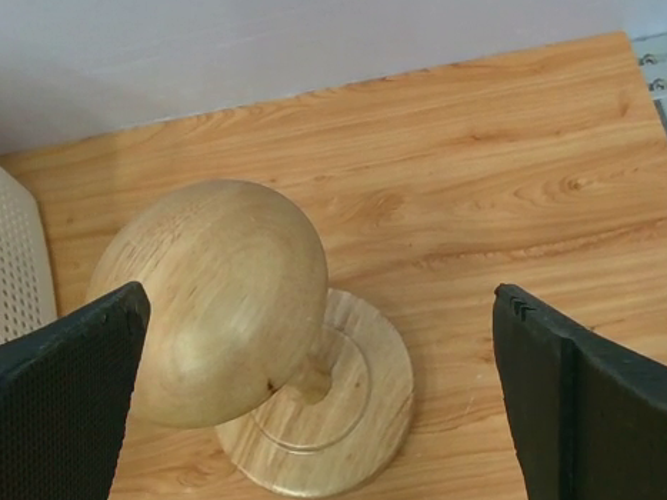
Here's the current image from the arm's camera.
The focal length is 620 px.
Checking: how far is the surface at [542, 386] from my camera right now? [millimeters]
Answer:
112
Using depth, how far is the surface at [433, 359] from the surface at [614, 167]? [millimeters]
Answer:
218
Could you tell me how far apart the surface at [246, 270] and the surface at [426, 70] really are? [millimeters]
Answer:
380
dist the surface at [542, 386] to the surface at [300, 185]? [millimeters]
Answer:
459
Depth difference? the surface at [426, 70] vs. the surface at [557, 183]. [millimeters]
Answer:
78
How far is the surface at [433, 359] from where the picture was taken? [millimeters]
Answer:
467
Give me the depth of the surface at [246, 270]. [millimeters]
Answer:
271
